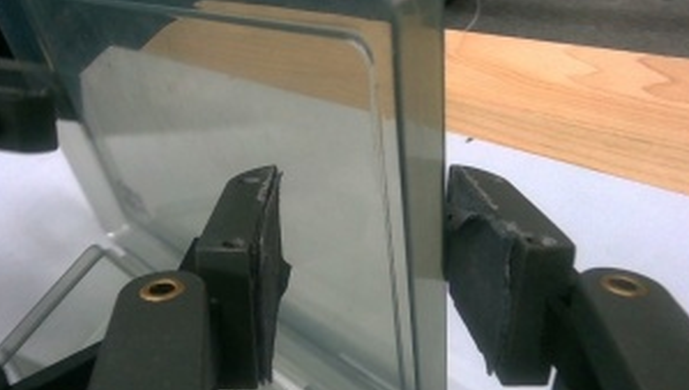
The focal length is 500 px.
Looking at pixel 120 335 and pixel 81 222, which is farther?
pixel 81 222

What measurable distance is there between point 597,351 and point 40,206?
0.401 meters

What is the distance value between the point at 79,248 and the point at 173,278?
0.289m

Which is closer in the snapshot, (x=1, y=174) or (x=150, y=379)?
(x=150, y=379)

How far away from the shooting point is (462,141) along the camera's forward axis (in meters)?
0.262

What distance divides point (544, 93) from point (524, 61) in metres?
0.033

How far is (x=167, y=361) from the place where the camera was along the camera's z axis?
0.058 meters

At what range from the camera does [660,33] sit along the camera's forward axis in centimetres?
119.1

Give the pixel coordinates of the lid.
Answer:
[220,93]

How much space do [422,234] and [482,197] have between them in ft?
0.043

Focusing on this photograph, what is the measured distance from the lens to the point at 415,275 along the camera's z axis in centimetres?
10.0

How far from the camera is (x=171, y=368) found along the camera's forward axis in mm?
57

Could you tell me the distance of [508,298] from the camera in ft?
0.262

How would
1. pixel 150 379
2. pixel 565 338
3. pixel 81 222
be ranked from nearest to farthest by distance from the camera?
pixel 150 379 → pixel 565 338 → pixel 81 222

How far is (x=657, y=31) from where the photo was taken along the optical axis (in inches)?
47.19

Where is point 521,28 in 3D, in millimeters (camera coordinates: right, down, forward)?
(470, -439, 1367)

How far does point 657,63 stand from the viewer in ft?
0.913

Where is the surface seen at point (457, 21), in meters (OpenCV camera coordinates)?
(0.324, -0.497, 1.481)
